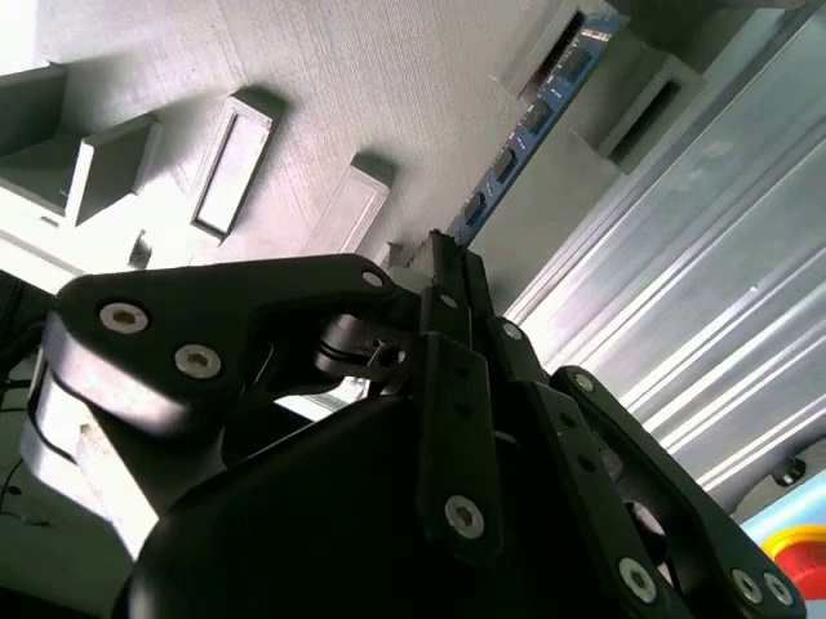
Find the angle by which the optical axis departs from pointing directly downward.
32°.
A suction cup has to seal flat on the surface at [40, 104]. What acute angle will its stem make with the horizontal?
4°.
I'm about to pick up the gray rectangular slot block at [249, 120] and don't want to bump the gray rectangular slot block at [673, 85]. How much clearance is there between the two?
4 inches.
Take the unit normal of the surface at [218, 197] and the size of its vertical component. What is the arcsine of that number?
87°.
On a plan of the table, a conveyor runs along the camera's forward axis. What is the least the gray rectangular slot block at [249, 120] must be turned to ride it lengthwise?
29°.
